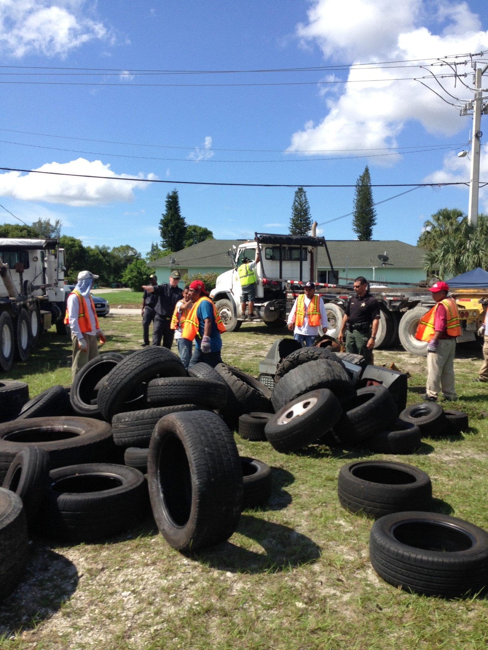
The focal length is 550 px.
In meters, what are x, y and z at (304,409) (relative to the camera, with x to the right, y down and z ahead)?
(0.65, 0.91, 5.91)

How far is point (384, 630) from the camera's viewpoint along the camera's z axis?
292cm

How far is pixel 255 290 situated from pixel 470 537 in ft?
44.8

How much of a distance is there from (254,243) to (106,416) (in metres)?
12.7

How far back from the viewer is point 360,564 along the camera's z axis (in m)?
3.60

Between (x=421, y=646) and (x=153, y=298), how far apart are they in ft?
32.2

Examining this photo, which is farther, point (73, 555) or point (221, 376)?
point (221, 376)

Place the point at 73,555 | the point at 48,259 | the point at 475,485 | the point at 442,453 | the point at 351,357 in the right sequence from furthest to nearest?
the point at 48,259
the point at 351,357
the point at 442,453
the point at 475,485
the point at 73,555

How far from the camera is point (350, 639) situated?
2.85m

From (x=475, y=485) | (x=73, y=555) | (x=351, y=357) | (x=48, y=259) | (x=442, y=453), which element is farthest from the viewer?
(x=48, y=259)

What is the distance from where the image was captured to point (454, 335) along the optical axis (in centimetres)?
808

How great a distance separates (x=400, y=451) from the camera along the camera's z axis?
229 inches

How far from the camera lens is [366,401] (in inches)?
238

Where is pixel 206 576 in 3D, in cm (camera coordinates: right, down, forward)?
(-23, 157, 342)

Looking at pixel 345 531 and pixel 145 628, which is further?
pixel 345 531

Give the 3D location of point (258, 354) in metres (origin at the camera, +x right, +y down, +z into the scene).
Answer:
(0.36, 0.70, 13.09)

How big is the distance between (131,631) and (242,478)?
3.54ft

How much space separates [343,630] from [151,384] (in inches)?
114

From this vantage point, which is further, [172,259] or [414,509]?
[172,259]

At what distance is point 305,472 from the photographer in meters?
5.32

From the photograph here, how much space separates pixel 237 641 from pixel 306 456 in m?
3.05

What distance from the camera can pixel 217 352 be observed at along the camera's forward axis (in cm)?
781

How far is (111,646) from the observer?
2.80 metres
